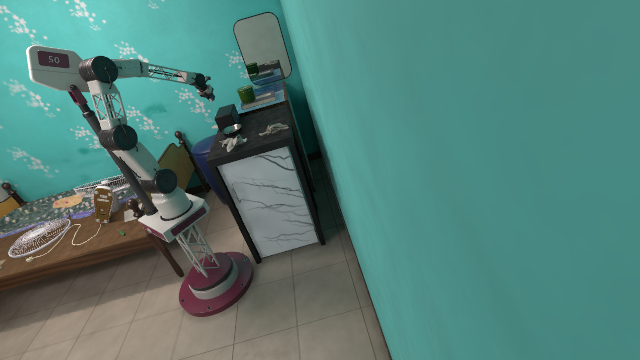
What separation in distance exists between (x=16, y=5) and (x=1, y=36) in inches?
12.41

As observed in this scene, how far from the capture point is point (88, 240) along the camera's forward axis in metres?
2.400

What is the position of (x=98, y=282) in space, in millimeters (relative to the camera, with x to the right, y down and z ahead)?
(-1917, 887, 2726)

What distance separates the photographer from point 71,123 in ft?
10.184

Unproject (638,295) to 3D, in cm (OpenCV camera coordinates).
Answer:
(11.0, 4.0, 10.8)

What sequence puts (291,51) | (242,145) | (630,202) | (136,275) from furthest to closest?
1. (291,51)
2. (136,275)
3. (242,145)
4. (630,202)

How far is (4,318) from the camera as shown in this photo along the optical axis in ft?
8.615

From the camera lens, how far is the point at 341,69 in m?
0.589

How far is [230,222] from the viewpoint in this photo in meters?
3.008

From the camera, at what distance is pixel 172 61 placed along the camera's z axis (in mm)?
2957

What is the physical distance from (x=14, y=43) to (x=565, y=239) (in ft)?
12.967

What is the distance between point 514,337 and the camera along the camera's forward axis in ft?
0.682

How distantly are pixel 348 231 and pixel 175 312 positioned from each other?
136.1 centimetres

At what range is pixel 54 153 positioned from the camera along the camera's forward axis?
3225 mm

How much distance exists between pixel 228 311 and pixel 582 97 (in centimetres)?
232.5

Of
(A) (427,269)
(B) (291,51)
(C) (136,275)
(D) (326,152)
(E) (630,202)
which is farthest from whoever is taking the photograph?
(B) (291,51)

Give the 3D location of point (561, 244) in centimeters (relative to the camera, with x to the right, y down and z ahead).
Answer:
(10.7, 2.8, 13.9)

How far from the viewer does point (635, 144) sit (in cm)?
9.5

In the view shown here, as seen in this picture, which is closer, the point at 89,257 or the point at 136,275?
the point at 89,257

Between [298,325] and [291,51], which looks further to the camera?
[291,51]

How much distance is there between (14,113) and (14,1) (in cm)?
100.9

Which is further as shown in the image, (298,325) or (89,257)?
(89,257)

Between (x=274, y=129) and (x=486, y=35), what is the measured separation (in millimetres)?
1978
